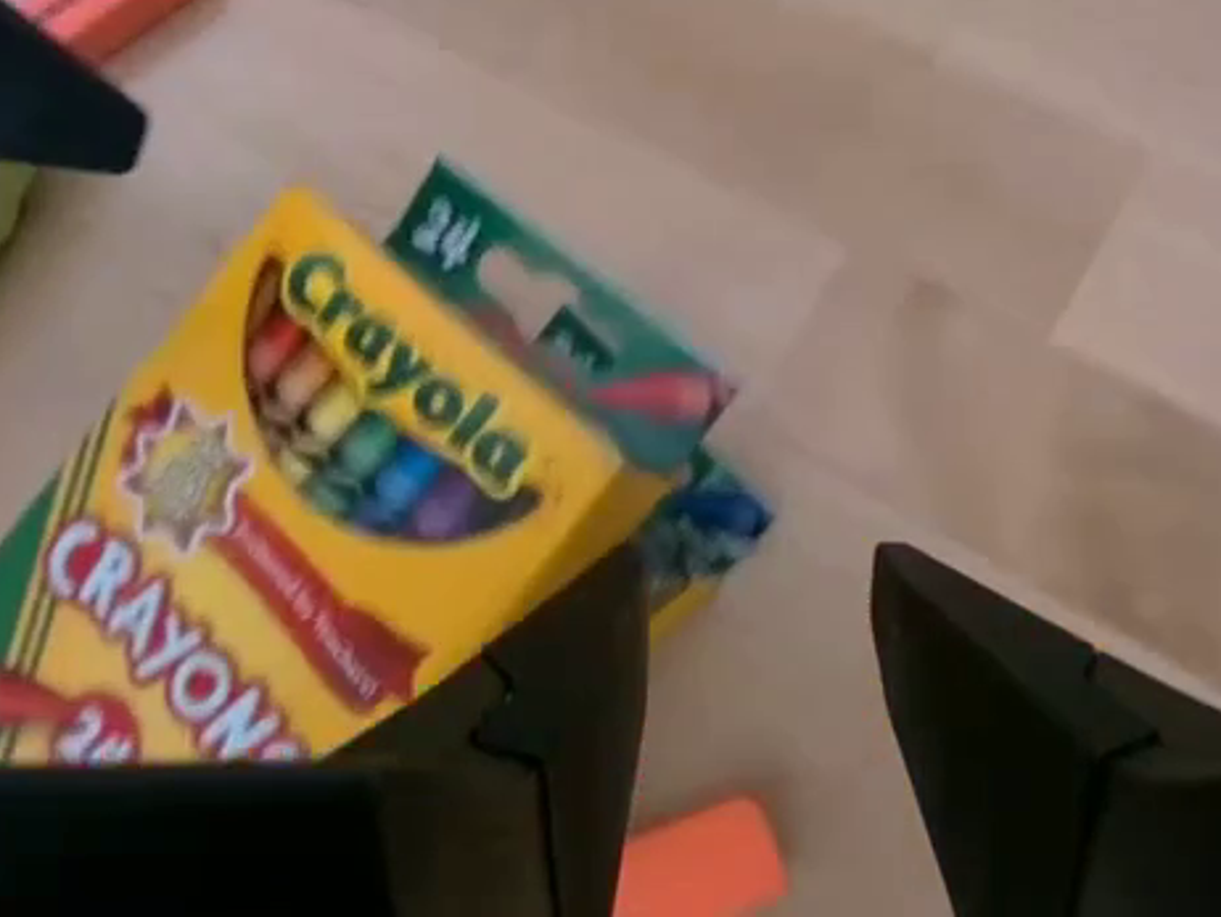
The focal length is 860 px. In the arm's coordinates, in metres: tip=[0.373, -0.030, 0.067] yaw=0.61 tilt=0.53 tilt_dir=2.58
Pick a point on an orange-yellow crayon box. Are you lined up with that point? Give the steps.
Orange-yellow crayon box: at (331, 495)
Going straight down, the gripper lands at: (817, 566)
Gap right in the image: about -0.062 m
Gap up in the image: about 0.011 m
Image right, in the arm's axes = (cos(yaw), sin(yaw)) = (cos(0.61), sin(0.61)) = (0.820, 0.573)
Image up, in the arm's axes = (-sin(yaw), cos(yaw)) = (-0.573, 0.820)
Move = gap right * image right + gap up * image up = -0.062 * (0.820, 0.573) + 0.011 * (-0.573, 0.820) = (-0.057, -0.027) m
Goal = tip + move = (0.373, -0.030) + (-0.057, -0.027) = (0.316, -0.057) m
Length of the move = sqrt((-0.057)^2 + (-0.027)^2) = 0.063 m
Lined up (within 0.02 m)? 0.063 >= 0.02, so no
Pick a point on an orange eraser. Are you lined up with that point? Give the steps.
Orange eraser: at (701, 865)
Going straight down, the gripper lands at: (817, 566)
Gap right in the image: about -0.022 m
Gap up in the image: about -0.060 m
Image right, in the arm's axes = (cos(yaw), sin(yaw)) = (cos(0.61), sin(0.61)) = (0.820, 0.573)
Image up, in the arm's axes = (-sin(yaw), cos(yaw)) = (-0.573, 0.820)
Move = gap right * image right + gap up * image up = -0.022 * (0.820, 0.573) + (-0.060) * (-0.573, 0.820) = (0.016, -0.062) m
Goal = tip + move = (0.373, -0.030) + (0.016, -0.062) = (0.389, -0.092) m
Length of the move = sqrt(0.016^2 + (-0.062)^2) = 0.064 m
Lined up (within 0.02 m)? 0.064 >= 0.02, so no
